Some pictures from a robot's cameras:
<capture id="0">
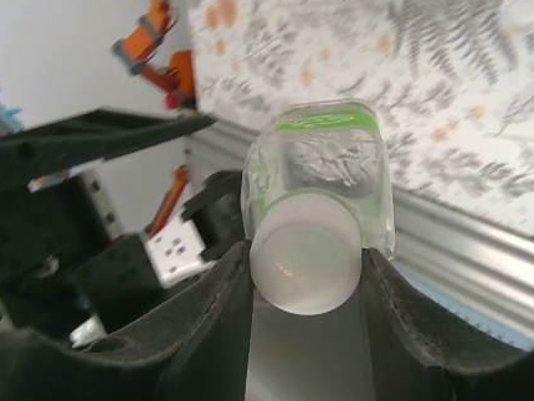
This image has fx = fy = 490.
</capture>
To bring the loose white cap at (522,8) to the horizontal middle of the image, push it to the left.
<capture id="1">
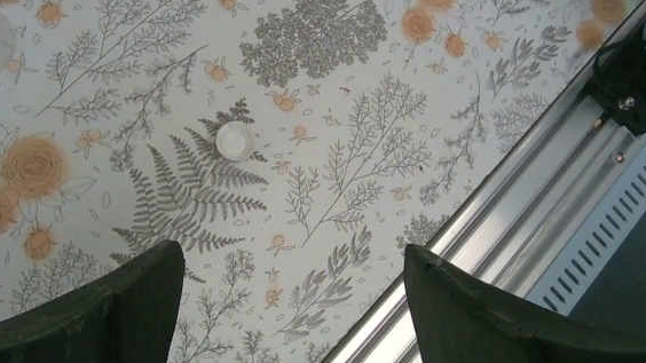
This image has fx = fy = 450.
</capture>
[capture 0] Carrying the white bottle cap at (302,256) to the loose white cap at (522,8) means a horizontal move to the right in the frame.
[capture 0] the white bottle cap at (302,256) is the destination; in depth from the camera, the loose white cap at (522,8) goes closer
